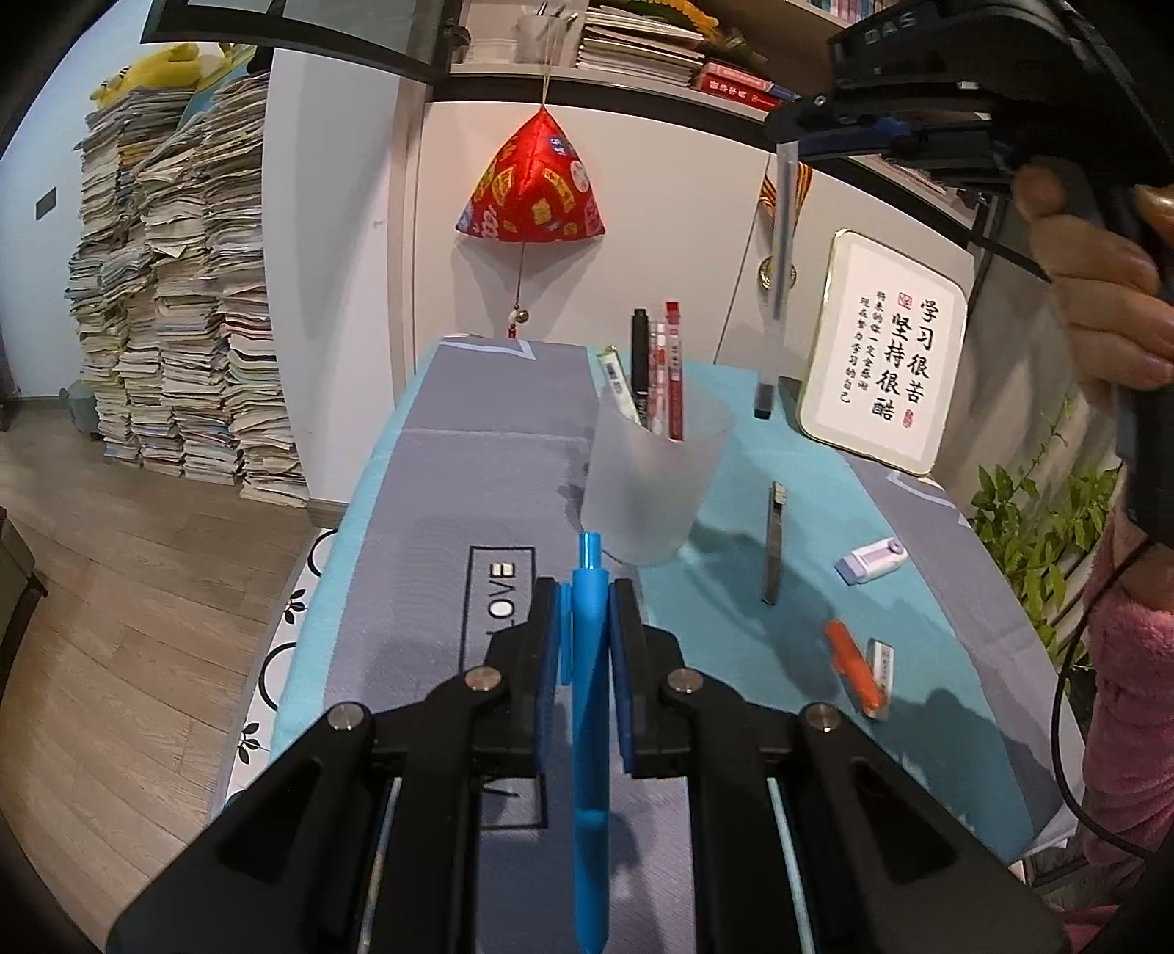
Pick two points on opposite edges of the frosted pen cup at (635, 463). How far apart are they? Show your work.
Real size ≈ 6.8 cm
Endpoints: (592, 447), (707, 490)
Size in pixels = √((707 − 592)² + (490 − 447)²) = 123 px
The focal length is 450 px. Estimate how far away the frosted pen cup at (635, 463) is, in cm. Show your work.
Distance = focal length × real size ÷ size in pixels = 450 × 6.8 ÷ 123 = 24.9 cm
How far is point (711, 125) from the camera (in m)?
0.504
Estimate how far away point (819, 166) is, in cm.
53.3
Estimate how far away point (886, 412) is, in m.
0.412
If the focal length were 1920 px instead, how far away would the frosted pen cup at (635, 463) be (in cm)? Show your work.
Distance = focal length × real size ÷ size in pixels = 1920 × 6.8 ÷ 123 = 106.1 cm
